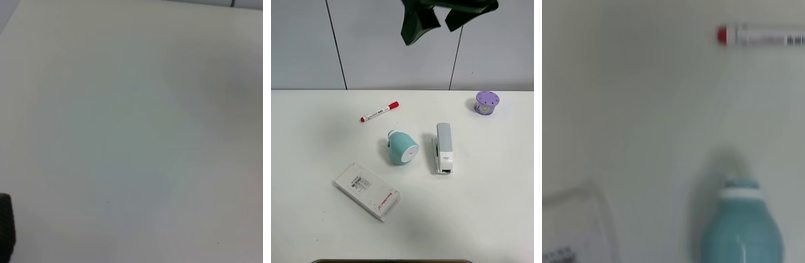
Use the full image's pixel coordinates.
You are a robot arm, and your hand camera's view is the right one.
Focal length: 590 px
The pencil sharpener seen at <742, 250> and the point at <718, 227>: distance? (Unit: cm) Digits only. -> 2.4
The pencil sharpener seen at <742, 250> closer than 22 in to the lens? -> Yes.
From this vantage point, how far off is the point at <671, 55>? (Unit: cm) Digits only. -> 52.1
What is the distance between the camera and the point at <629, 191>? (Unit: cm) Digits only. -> 49.7
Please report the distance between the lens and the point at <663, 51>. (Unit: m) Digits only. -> 0.523
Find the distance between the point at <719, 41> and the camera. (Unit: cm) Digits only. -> 51.7
